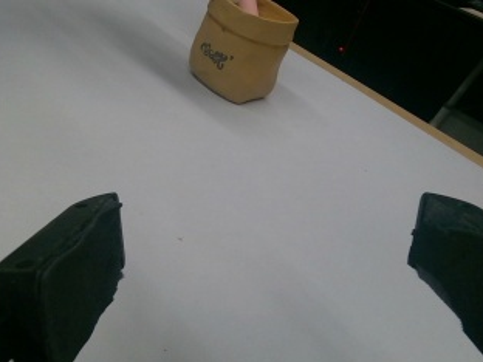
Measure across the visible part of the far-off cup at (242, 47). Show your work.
Physical span ≈ 7.8 cm
Edge pixels: (199, 30), (281, 63)
Apparent span = √((281 − 199)² + (63 − 30)²) = 88 px
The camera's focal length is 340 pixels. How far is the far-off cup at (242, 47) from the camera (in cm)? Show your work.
Depth = focal length × physical span ÷ apparent span = 340 × 7.8 ÷ 88 = 30.1 cm
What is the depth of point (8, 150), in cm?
18.8
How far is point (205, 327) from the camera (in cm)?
14.7
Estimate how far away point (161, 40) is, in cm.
36.8
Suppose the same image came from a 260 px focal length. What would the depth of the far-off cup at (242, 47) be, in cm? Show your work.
Depth = focal length × physical span ÷ apparent span = 260 × 7.8 ÷ 88 = 23.0 cm
